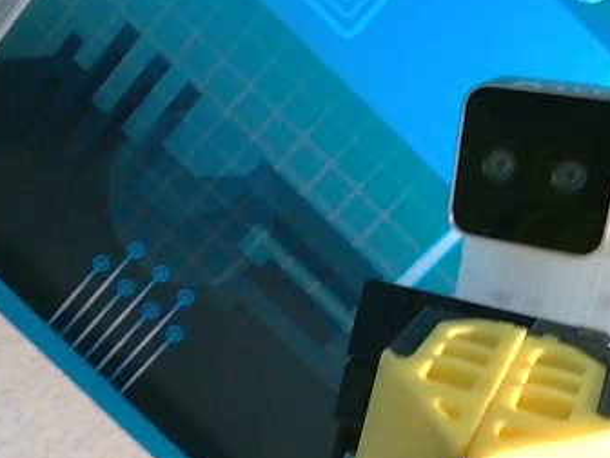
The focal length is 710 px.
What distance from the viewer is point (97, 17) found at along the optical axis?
74.4cm

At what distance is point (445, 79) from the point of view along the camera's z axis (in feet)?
2.273

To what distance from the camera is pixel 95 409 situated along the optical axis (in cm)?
71.0

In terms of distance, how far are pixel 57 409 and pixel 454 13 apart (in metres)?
0.533

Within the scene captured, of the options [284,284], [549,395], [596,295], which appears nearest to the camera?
[549,395]

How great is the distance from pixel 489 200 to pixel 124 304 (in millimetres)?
637

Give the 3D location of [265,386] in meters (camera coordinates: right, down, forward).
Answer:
(-0.042, 0.170, 0.755)

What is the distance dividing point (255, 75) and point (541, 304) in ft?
1.880

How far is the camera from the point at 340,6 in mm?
703

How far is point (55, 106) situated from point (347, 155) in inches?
12.31

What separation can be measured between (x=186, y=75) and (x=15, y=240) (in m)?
0.264

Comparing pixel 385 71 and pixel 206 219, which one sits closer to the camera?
pixel 385 71

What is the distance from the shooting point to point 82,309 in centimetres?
77.9

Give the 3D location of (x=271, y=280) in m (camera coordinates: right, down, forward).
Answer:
(-0.035, 0.055, 0.743)

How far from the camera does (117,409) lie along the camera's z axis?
758 millimetres

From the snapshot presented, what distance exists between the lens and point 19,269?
787mm

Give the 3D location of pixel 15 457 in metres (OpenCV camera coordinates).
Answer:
(-0.241, 0.190, 0.577)

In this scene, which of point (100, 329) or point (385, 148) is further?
point (100, 329)

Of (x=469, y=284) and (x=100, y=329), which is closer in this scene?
(x=469, y=284)

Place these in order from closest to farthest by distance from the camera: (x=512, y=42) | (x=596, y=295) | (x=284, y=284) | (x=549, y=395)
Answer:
(x=549, y=395) → (x=596, y=295) → (x=512, y=42) → (x=284, y=284)

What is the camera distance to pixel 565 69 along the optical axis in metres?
0.674

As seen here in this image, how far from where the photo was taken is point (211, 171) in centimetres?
74.2

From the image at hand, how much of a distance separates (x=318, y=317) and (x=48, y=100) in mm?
363
